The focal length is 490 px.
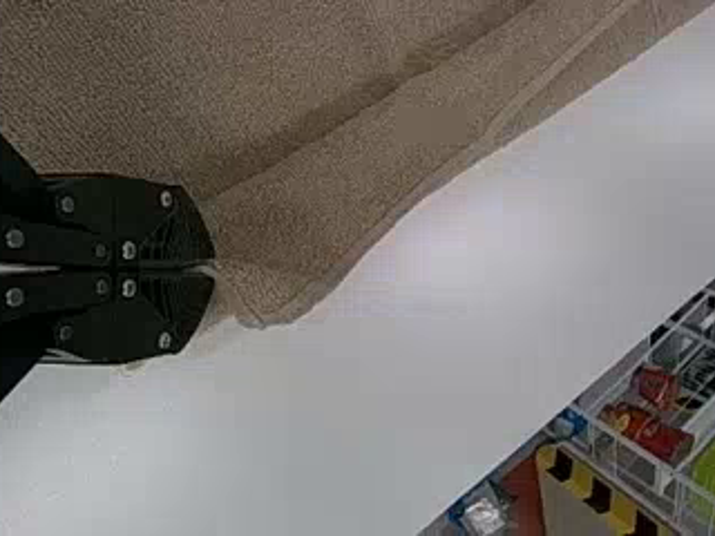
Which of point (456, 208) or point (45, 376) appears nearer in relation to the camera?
point (45, 376)

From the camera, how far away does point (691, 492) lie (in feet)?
4.244

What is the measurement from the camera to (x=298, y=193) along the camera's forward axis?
0.770ft

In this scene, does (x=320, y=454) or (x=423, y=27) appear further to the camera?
(x=320, y=454)

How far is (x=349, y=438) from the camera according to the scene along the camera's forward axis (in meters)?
0.341

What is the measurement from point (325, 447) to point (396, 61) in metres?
0.248

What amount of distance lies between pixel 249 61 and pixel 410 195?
9.9cm

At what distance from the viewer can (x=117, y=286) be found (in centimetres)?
15.6

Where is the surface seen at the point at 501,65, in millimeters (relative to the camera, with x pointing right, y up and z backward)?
(82, 116, -273)

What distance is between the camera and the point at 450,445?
0.406m

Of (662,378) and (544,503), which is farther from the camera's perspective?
(544,503)

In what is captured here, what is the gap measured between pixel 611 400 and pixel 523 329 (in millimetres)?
1374

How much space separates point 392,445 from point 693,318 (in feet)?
7.955

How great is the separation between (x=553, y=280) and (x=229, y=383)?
27.2 cm

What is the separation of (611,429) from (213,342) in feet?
4.801

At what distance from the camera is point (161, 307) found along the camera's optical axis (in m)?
0.175

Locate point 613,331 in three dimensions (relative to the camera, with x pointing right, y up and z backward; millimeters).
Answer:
(262, -65, -485)

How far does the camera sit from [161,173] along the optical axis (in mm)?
219

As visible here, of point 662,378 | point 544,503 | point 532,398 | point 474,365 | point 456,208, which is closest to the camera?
point 456,208

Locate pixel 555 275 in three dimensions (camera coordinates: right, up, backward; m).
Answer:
(0.166, -0.007, -0.400)

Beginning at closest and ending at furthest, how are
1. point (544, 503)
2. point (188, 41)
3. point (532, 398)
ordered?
point (188, 41)
point (532, 398)
point (544, 503)

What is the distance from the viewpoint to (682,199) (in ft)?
1.534

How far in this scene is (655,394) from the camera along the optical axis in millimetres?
1473
